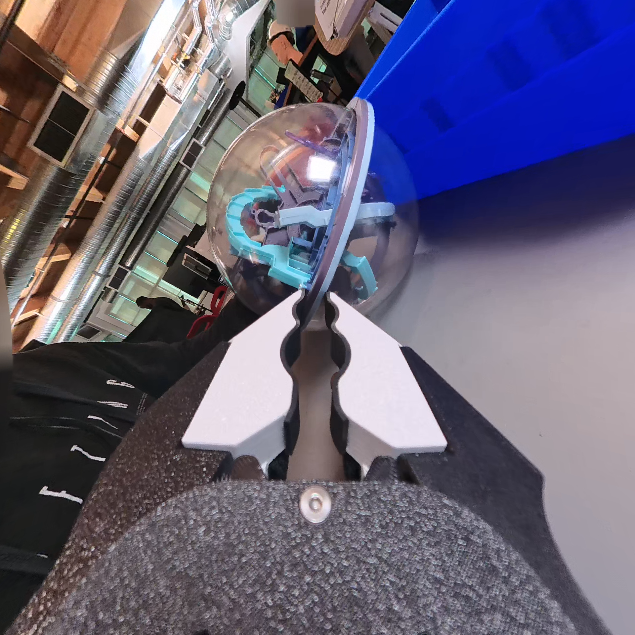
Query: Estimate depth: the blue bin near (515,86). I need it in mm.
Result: about 129 mm
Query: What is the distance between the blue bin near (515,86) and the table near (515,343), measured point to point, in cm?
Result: about 12.5 cm
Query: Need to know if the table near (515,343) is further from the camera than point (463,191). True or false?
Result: false
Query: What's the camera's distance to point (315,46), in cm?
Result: about 256.6 cm
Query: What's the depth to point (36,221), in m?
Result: about 2.893 m
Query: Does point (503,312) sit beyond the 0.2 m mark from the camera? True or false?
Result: false
